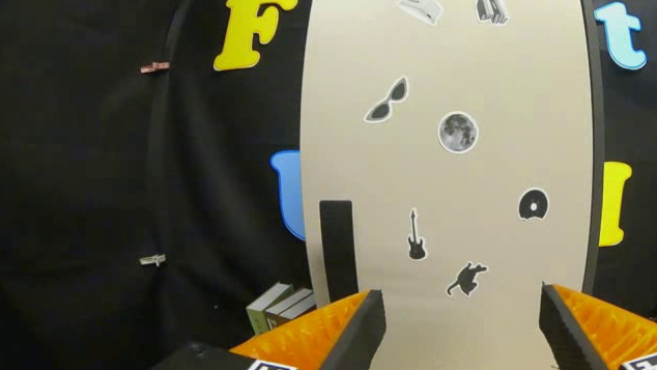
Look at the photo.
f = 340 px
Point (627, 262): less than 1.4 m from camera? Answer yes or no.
Yes.
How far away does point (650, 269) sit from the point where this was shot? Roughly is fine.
0.73 m.
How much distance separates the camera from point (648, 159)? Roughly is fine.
0.71 m.
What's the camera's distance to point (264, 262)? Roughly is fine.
0.99 m.
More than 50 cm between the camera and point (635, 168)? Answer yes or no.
Yes.
